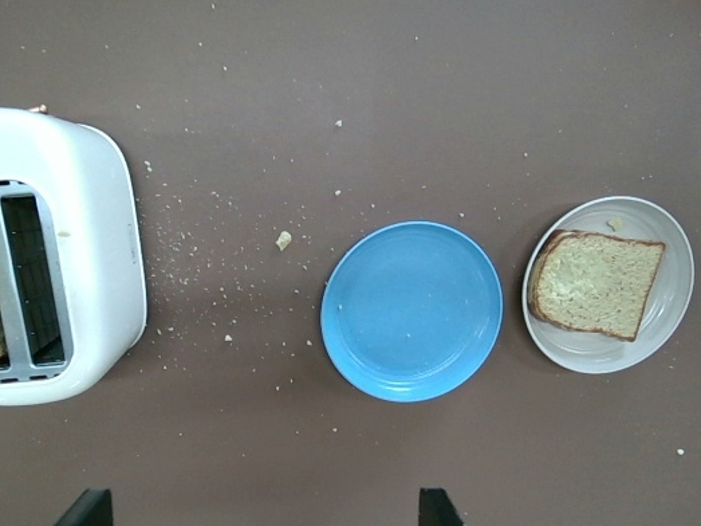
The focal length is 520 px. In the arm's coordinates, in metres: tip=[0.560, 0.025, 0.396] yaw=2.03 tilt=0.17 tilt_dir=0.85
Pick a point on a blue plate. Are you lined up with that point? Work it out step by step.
Blue plate: pixel (410, 311)
Spot straight below the gripper: (266, 272)
Gap right in the image ~ 0.157 m
Gap up in the image ~ -0.048 m
Image right, in the arm's axes = (cos(yaw), sin(yaw)) = (cos(2.03), sin(2.03)) = (-0.443, 0.896)
Image up, in the arm's axes = (-sin(yaw), cos(yaw)) = (-0.896, -0.443)
Move = gap right * image right + gap up * image up = 0.157 * (-0.443, 0.896) + (-0.048) * (-0.896, -0.443) = (-0.027, 0.162) m
New position = tip + move = (0.560, 0.025) + (-0.027, 0.162) = (0.533, 0.187) m
Length of the move = sqrt((-0.027)**2 + 0.162**2) = 0.164 m
Lined up (within 0.02 m)? 0.164 >= 0.02, so no
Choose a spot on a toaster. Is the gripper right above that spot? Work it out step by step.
Toaster: pixel (44, 183)
Spot straight below the gripper: (266, 272)
Gap right in the image ~ -0.154 m
Gap up in the image ~ 0.099 m
Image right, in the arm's axes = (cos(yaw), sin(yaw)) = (cos(2.03), sin(2.03)) = (-0.443, 0.896)
Image up, in the arm's axes = (-sin(yaw), cos(yaw)) = (-0.896, -0.443)
Move = gap right * image right + gap up * image up = -0.154 * (-0.443, 0.896) + 0.099 * (-0.896, -0.443) = (-0.020, -0.182) m
New position = tip + move = (0.560, 0.025) + (-0.020, -0.182) = (0.540, -0.157) m
Length of the move = sqrt((-0.020)**2 + (-0.182)**2) = 0.183 m
Lined up (within 0.02 m)? 0.183 >= 0.02, so no
